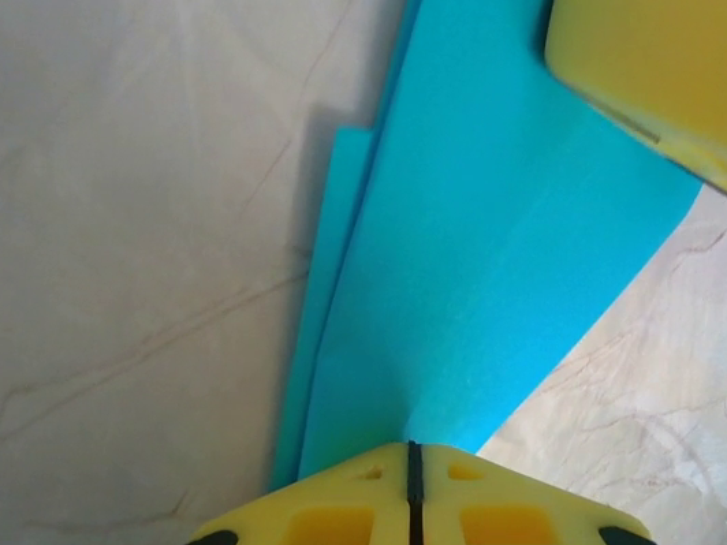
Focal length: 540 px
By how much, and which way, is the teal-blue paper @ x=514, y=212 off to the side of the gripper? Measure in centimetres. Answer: Best guess: 1.7 cm to the right.
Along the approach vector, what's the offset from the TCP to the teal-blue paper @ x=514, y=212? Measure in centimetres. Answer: I'd say 1.9 cm.
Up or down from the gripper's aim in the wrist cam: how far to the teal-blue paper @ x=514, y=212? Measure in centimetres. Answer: Just 4.1 cm up.
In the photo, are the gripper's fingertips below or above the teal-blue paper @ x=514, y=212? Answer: In the photo, the gripper's fingertips are below the teal-blue paper @ x=514, y=212.
